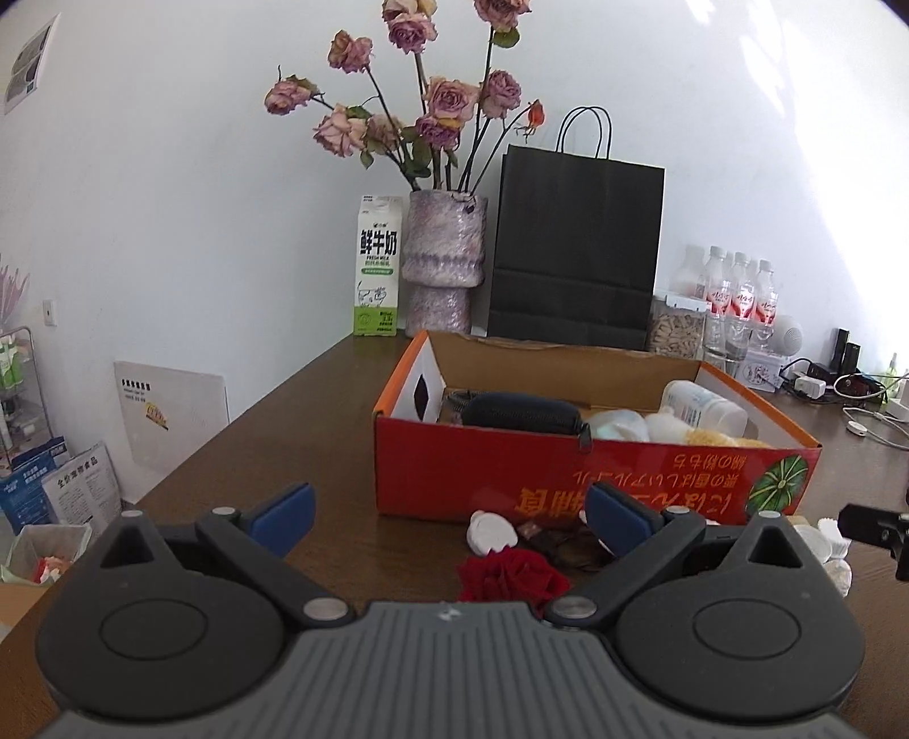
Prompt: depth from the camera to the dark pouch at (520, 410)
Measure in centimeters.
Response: 23.3 cm.

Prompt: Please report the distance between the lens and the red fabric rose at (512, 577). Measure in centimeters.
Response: 17.6 cm.

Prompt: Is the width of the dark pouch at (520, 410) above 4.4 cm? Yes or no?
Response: No.

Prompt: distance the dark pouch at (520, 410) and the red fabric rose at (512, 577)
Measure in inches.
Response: 3.6 in.

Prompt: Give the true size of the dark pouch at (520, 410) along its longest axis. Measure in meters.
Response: 0.066 m.

